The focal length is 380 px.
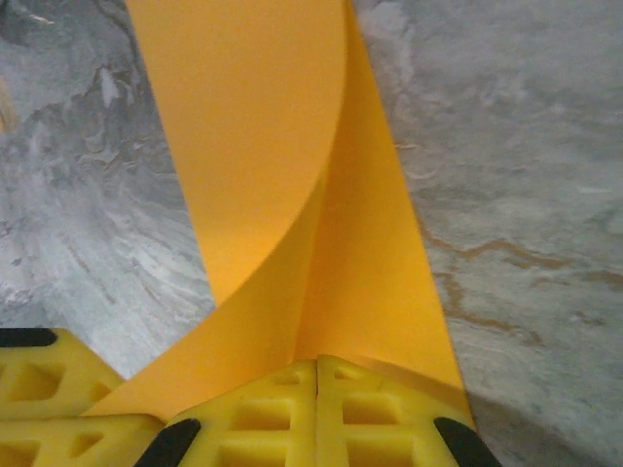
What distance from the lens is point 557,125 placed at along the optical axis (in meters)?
0.061

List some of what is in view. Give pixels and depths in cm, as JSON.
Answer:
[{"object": "paper", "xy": [253, 146], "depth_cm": 11.7}]

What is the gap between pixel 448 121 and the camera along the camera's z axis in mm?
74

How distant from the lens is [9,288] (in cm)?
59.7

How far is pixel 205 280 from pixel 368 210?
100mm

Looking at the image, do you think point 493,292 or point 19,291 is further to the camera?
point 19,291

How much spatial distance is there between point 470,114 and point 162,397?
0.307 feet

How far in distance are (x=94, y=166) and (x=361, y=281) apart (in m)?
0.212

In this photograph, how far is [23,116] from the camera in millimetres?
355

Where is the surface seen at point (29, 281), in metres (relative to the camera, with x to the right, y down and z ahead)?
(-0.462, 0.078, 0.613)

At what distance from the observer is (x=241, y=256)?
0.137 metres

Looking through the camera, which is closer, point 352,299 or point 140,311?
point 352,299

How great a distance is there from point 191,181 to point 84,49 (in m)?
0.118

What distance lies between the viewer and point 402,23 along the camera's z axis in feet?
0.246

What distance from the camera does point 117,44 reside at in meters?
0.171

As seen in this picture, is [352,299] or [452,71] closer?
[452,71]

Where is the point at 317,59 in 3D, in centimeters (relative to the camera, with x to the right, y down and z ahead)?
(0.1, -4.2, 9.1)

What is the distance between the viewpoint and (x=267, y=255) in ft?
0.412
